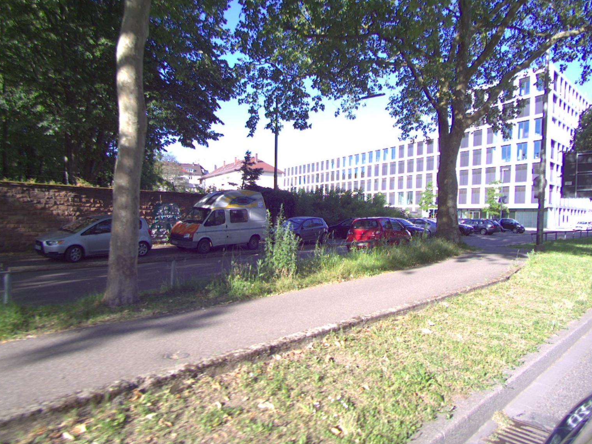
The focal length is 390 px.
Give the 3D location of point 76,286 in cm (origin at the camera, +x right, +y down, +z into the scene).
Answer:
(-468, 132, 792)

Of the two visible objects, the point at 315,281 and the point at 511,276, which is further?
the point at 511,276

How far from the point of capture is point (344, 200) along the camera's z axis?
1510 inches

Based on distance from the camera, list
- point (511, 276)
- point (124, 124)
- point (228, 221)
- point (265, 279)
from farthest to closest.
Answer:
point (228, 221), point (511, 276), point (265, 279), point (124, 124)

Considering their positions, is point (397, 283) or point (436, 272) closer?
point (397, 283)

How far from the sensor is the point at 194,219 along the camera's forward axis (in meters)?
15.8

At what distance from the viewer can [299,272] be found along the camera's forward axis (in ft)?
26.1

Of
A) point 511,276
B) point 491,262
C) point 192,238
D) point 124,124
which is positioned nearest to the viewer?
point 124,124

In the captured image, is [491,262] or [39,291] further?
[491,262]

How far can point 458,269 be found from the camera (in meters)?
9.43

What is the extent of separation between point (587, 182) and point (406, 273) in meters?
14.9

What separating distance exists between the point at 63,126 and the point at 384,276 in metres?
11.6

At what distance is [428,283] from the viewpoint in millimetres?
7414

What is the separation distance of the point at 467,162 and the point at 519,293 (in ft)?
244

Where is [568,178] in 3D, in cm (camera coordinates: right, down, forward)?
(1272, -194, 1900)

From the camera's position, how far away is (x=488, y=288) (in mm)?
7150

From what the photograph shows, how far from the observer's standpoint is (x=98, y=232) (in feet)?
42.2

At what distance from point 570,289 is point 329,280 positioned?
14.3 ft

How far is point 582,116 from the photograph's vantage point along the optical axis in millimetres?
30636

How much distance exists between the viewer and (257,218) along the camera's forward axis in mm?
17858

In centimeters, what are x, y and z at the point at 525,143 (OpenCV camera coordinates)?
(3703, -1224, 6539)

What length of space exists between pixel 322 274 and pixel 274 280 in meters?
1.12

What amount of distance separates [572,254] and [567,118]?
66.1 meters
